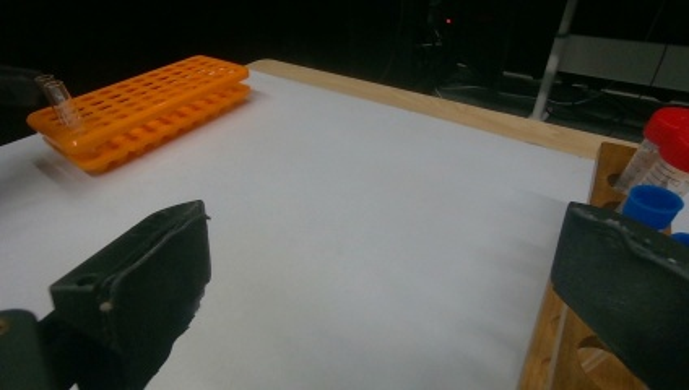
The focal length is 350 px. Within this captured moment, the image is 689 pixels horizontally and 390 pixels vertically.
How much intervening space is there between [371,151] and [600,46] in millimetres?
1457

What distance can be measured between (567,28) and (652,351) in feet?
5.532

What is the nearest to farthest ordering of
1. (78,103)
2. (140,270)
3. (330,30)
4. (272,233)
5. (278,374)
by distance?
1. (140,270)
2. (278,374)
3. (272,233)
4. (78,103)
5. (330,30)

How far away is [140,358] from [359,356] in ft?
0.578

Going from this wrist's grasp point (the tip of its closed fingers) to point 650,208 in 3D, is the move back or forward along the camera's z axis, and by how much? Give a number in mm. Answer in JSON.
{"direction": "forward", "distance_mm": 18}

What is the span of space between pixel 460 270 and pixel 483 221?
6.0 centimetres

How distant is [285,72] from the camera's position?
2.145 feet

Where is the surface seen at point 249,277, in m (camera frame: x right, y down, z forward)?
(-0.072, 0.063, 0.270)

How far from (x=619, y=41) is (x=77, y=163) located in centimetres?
170.5

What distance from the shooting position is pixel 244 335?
232 millimetres

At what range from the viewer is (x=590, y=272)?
7.4cm

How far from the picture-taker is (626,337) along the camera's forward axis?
0.067m

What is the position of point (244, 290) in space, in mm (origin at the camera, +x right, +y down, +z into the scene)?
(-73, 70, 260)

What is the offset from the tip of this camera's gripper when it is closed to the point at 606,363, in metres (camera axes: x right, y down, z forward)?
(0.083, 0.052, 0.010)

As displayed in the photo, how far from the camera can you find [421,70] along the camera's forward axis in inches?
71.06

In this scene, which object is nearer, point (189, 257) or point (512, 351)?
point (189, 257)

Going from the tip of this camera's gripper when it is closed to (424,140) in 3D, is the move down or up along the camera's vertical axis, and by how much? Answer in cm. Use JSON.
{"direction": "up", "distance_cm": 6.9}

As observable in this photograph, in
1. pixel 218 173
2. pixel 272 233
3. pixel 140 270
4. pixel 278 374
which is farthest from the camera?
pixel 218 173

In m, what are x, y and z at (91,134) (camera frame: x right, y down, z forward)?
(-0.265, -0.064, 0.368)

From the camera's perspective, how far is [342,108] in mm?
485

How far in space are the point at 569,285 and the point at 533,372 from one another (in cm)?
14.2

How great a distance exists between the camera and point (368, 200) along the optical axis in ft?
1.085

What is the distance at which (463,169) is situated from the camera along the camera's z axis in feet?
1.177

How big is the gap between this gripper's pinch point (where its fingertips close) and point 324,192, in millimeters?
233

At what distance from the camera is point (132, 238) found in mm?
67

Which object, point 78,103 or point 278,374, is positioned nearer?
point 278,374
